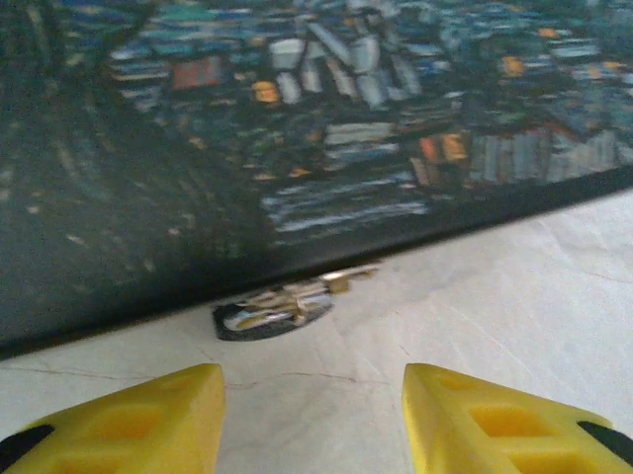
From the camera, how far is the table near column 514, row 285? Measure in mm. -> 166 mm
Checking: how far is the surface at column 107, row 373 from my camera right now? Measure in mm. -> 119 mm
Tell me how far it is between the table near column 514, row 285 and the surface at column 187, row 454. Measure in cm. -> 14.8 cm
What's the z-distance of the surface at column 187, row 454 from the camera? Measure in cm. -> 6.8 cm
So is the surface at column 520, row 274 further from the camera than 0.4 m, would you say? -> no
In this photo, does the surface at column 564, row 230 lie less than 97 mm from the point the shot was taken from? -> no
